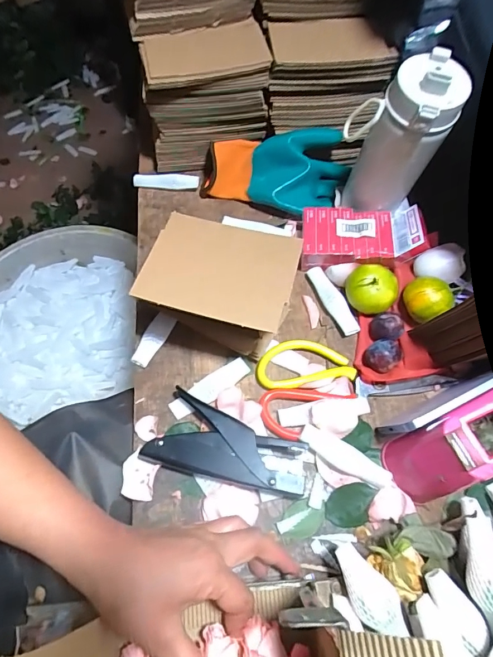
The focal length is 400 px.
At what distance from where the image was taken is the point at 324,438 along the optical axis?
0.386 meters

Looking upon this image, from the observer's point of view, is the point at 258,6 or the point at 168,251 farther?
the point at 258,6

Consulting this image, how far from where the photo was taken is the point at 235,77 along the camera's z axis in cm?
44.7

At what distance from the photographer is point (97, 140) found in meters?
1.752

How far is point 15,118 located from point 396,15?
2.073m

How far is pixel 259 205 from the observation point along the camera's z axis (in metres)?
0.519

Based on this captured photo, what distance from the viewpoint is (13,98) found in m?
1.924

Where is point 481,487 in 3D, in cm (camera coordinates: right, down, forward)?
(22.0, 14.9, 37.8)

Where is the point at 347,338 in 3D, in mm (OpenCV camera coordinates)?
(112, 12, 449)

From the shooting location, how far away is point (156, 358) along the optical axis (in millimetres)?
440

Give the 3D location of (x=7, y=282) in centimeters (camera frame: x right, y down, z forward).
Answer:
(-63.5, -12.2, 107.0)

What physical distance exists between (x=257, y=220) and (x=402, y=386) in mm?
271

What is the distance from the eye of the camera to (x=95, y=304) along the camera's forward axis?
1.058 metres

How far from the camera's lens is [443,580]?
305mm

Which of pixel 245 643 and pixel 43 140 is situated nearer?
pixel 245 643

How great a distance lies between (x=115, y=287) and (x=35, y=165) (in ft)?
3.584

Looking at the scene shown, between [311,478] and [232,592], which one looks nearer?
[232,592]

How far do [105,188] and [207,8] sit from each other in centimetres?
122.9

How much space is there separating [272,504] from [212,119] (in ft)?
1.459

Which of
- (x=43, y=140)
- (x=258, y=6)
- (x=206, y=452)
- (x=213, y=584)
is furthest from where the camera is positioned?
(x=43, y=140)

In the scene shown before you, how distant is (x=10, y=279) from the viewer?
107.2 centimetres

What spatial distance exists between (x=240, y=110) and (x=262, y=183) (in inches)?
3.48

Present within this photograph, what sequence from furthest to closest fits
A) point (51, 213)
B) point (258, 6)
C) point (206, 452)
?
point (51, 213) → point (258, 6) → point (206, 452)
